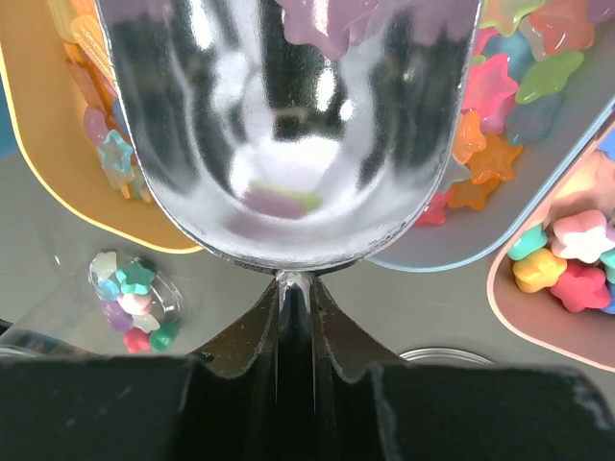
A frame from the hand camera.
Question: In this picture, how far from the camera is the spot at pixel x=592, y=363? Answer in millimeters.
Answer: 156 mm

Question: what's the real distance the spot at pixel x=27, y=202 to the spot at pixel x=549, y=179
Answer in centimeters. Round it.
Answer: 30 cm

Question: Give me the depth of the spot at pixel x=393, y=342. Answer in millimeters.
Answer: 243 mm

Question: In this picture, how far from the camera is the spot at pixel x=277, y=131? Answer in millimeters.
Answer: 81 mm

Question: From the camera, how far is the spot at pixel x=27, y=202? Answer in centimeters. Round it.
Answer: 25 cm

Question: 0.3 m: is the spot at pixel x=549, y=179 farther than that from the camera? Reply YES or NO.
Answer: NO

